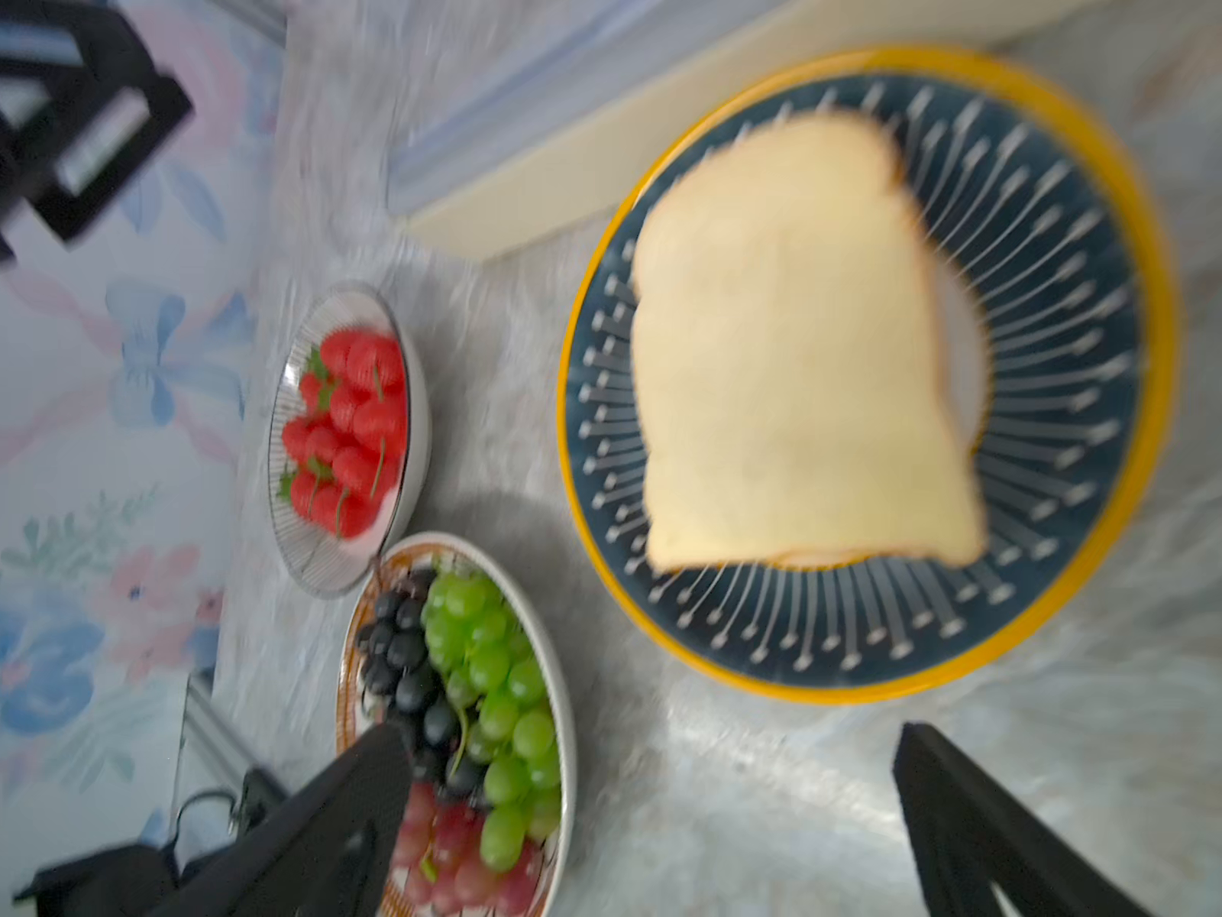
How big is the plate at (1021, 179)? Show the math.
Actual size: about 21.5 cm
Edges: (597, 250), (1139, 498)
Size in the image = sqrt((1139 - 597)^2 + (498 - 250)^2) = 596 px
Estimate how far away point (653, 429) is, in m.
0.214
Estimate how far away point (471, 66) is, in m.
0.392
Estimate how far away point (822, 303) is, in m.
0.180
